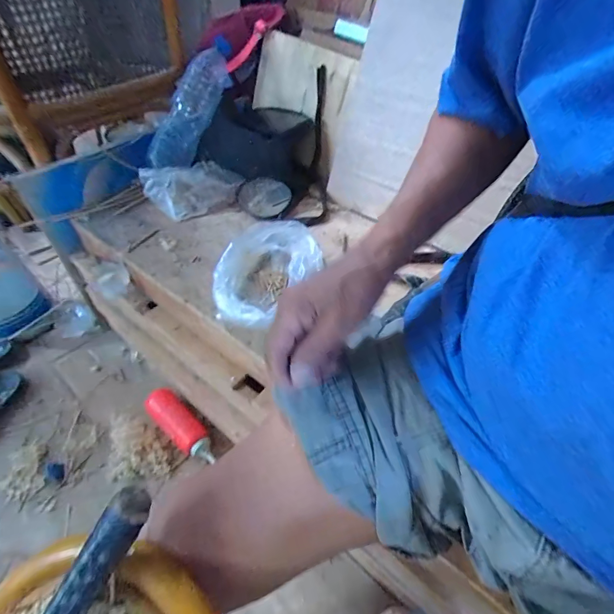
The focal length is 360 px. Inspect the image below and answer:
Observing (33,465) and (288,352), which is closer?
(288,352)

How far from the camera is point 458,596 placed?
397 mm

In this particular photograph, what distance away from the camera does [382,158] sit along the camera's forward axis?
61.0 centimetres

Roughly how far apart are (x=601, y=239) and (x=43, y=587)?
45.4 centimetres

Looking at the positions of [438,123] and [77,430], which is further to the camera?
[77,430]

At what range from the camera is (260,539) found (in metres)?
0.283

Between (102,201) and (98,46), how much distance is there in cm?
33.2

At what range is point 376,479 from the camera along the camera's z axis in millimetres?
277

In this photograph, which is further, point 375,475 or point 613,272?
point 375,475

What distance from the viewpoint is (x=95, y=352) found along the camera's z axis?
77.2cm

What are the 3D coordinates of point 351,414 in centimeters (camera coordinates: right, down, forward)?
(3.6, 8.8, 29.0)

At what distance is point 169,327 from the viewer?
1.875 ft

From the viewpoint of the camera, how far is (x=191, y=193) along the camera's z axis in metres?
0.651

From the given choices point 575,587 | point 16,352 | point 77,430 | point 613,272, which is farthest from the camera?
point 16,352

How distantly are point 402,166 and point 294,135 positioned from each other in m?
0.222

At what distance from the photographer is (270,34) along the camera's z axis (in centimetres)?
70.4

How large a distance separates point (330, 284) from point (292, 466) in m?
0.156

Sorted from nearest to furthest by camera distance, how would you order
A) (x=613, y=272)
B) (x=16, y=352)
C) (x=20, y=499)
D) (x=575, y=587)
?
(x=613, y=272), (x=575, y=587), (x=20, y=499), (x=16, y=352)

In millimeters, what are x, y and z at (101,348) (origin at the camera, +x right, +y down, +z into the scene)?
(-453, 91, 781)

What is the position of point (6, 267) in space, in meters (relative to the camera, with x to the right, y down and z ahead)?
(-0.588, -0.078, 0.696)

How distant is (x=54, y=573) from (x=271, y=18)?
0.899 m

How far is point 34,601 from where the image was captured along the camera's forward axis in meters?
0.278

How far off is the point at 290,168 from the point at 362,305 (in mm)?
566
